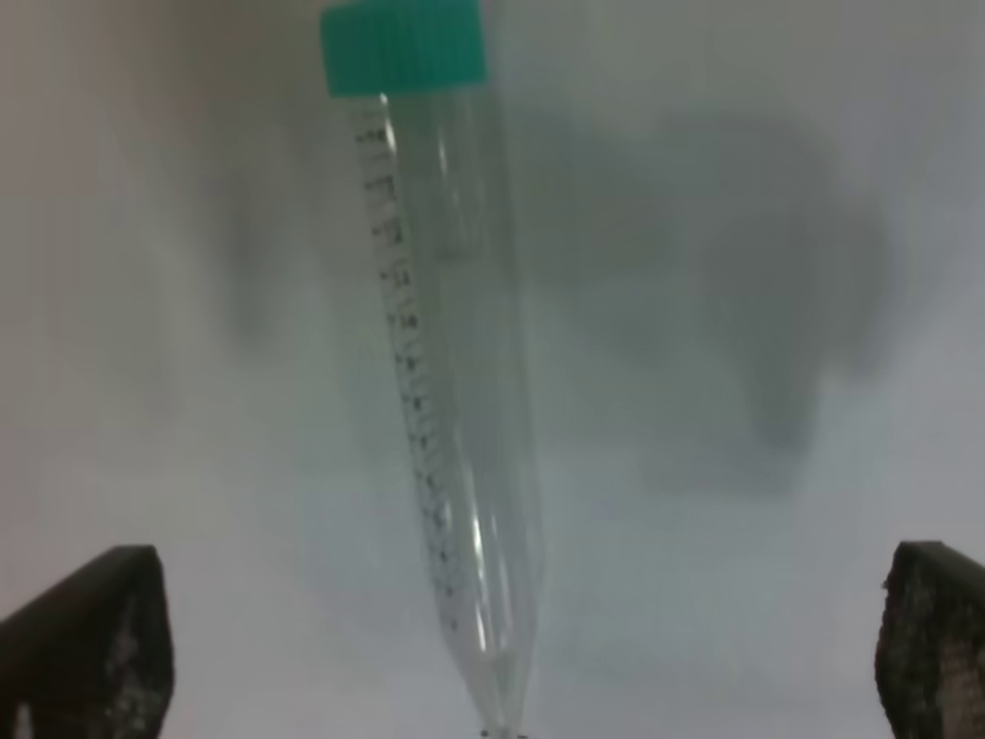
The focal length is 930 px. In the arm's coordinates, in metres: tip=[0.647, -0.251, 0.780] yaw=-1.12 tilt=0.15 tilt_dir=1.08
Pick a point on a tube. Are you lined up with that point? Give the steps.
Tube: pixel (456, 385)
Going straight down, the gripper lands at: (523, 485)
Gap right in the image ≈ -0.011 m
Gap up in the image ≈ 0.018 m
Image right, in the arm's axes = (cos(yaw), sin(yaw)) = (cos(-1.12), sin(-1.12)) = (0.436, -0.900)
Image up, in the arm's axes = (-sin(yaw), cos(yaw)) = (0.900, 0.436)
Move = gap right * image right + gap up * image up = -0.011 * (0.436, -0.900) + 0.018 * (0.900, 0.436) = (0.011, 0.018) m
Target = tip + move = (0.647, -0.251) + (0.011, 0.018) = (0.658, -0.233) m
Length of the move = sqrt(0.011^2 + 0.018^2) = 0.021 m
Lined up (within 0.02 m)? 0.021 >= 0.02, so no
